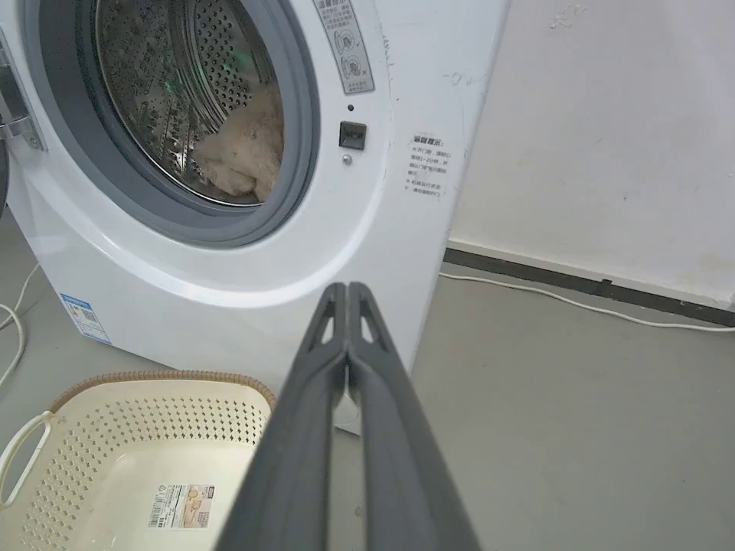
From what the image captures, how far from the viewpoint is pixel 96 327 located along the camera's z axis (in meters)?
0.62

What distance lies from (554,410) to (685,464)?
20.8 cm

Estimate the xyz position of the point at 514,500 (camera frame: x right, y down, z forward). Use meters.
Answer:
(0.214, 0.331, 0.565)

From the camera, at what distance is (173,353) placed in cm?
59.4

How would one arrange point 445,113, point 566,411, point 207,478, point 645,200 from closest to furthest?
point 445,113 → point 207,478 → point 566,411 → point 645,200

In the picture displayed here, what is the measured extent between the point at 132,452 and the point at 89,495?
7.3 cm

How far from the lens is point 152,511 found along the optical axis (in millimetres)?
483

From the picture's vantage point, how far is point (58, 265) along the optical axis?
0.54m

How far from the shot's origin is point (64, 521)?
1.429 feet

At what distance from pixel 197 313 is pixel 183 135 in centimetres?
32.4

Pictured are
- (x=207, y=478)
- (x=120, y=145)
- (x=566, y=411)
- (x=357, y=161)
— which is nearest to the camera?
(x=357, y=161)

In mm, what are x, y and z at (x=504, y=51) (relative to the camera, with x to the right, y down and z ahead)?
(243, -402, 678)

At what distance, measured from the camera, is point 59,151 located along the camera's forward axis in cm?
42.4

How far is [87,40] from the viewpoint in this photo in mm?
400

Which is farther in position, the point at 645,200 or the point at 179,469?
the point at 645,200

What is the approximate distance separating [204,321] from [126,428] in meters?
0.21

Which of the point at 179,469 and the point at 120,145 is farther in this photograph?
the point at 179,469

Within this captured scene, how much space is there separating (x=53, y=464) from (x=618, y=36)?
1046 millimetres

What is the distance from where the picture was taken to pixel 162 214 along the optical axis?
45.2cm

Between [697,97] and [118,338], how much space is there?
3.555 feet

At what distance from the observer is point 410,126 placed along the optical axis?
0.923 ft

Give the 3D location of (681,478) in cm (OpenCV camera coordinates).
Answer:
(49.6, 32.2, 61.0)

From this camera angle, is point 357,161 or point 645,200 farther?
point 645,200
